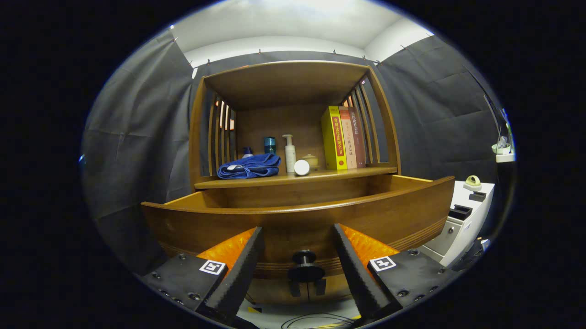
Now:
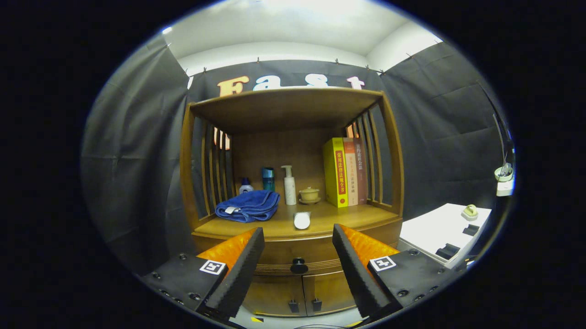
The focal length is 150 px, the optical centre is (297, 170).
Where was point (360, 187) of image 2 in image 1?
[357, 150]
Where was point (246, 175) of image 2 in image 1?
[249, 145]
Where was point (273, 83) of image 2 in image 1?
hidden
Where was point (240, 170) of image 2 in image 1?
[243, 142]
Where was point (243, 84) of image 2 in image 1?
hidden
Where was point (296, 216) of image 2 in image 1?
[296, 164]
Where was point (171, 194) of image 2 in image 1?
[174, 174]
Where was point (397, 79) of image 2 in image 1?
[392, 68]
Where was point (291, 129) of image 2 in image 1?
[291, 103]
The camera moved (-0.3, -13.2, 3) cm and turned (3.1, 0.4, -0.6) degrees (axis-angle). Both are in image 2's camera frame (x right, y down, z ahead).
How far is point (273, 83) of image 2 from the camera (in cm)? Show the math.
Match in image 1: hidden, so can't triangulate
Estimated depth ≈ 114.5 cm
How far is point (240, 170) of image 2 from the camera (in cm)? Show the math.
Match in image 1: (243, 142)
Lens distortion: too large to triangulate
Estimated depth ≈ 71.2 cm
